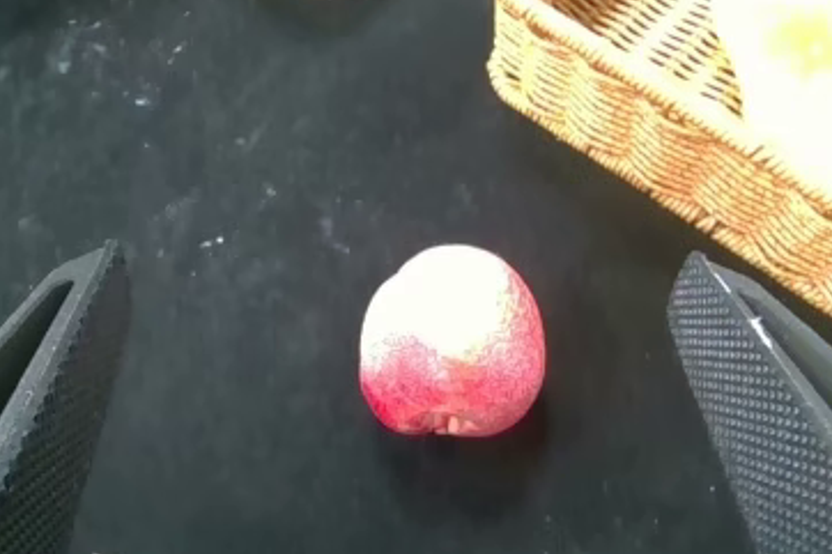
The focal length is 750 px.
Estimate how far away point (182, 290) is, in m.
0.346
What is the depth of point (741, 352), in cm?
10.1
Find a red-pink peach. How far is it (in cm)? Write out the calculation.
Location: (453, 339)
Edges: (452, 244), (452, 435)
Size in pixels = 435 - 244 = 191 px
Physical size ≈ 6.9 cm
Depth = focal length × physical size / size in pixels = 750 × 6.9 / 191 = 27.1 cm
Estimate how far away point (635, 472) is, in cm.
28.5
